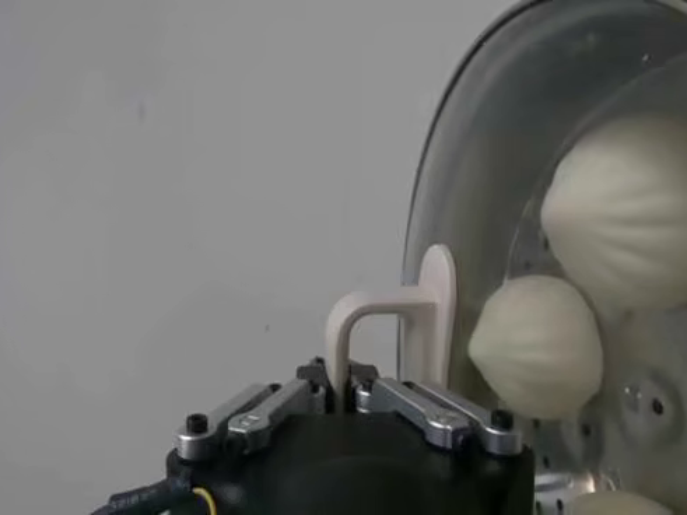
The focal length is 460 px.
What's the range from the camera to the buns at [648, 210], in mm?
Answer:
170 millimeters
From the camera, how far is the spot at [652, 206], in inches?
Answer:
6.7 inches
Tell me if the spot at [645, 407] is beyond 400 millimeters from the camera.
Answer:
no
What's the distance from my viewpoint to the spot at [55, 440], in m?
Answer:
0.500 meters
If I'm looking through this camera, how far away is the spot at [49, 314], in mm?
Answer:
481 millimeters
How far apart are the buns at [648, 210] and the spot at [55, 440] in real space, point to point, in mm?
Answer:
595 millimeters
